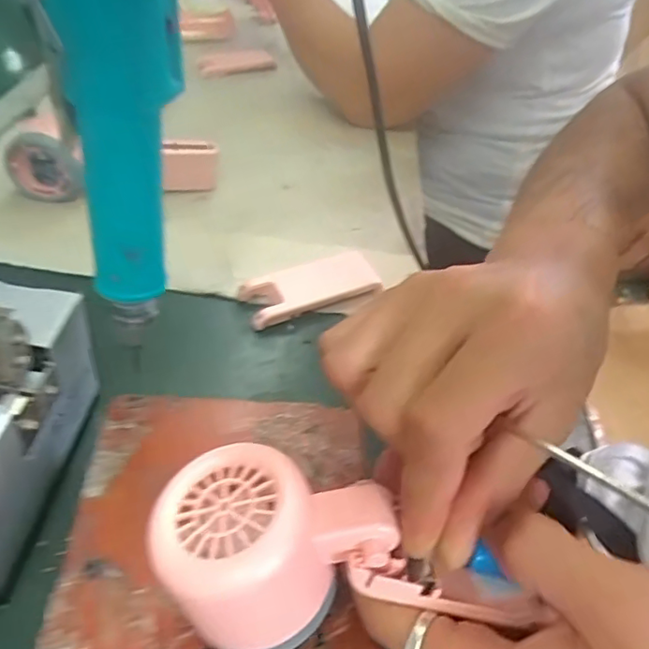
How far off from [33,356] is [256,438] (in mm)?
113

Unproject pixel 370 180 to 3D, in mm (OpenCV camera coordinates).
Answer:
(45, -142, 556)

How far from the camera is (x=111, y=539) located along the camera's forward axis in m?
0.243

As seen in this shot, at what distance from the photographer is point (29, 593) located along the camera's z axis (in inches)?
10.35

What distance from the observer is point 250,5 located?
933 mm

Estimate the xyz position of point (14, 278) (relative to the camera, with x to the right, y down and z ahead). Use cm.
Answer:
(-22.5, -3.3, 40.4)

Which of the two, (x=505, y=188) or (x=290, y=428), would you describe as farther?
(x=505, y=188)

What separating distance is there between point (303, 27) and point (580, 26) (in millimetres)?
309

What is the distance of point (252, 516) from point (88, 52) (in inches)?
7.04

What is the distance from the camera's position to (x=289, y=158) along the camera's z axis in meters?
0.566

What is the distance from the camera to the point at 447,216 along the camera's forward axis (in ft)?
2.448

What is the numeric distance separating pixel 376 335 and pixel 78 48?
15.5 cm

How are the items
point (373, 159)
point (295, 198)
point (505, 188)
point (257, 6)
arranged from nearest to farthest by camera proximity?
point (295, 198) → point (373, 159) → point (505, 188) → point (257, 6)

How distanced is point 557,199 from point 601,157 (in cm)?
5.5

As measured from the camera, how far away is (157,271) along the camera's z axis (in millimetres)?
265

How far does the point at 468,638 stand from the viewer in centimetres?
19.8

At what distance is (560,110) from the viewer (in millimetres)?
663

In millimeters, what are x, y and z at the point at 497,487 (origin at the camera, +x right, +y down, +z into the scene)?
(60, 56, 206)

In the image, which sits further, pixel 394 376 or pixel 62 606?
pixel 62 606

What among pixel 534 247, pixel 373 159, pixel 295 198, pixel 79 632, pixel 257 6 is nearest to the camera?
pixel 79 632

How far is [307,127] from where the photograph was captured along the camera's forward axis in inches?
24.42

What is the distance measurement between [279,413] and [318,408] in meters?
0.022

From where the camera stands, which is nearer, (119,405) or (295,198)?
(119,405)
